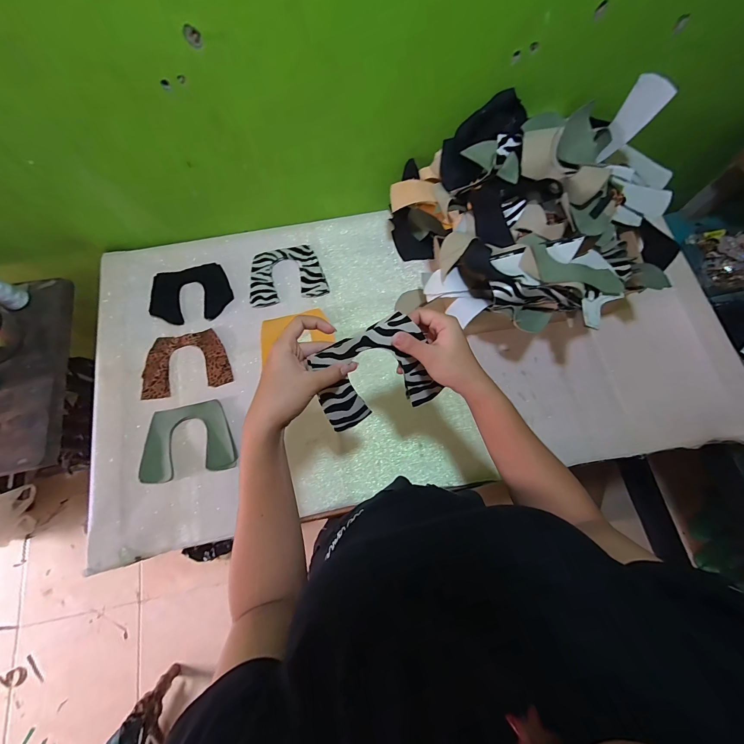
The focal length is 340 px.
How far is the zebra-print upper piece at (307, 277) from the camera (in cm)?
69.8
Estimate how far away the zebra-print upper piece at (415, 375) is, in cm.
39.6
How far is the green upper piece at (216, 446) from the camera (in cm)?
59.5
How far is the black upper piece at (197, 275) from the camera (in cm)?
69.0
